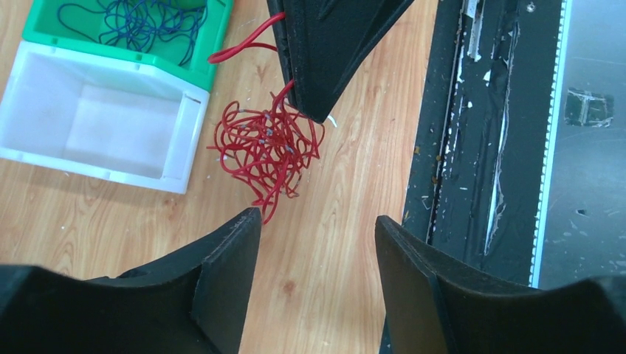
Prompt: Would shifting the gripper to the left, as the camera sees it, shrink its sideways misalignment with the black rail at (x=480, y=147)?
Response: no

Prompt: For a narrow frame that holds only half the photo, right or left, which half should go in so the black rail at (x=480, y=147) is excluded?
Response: left

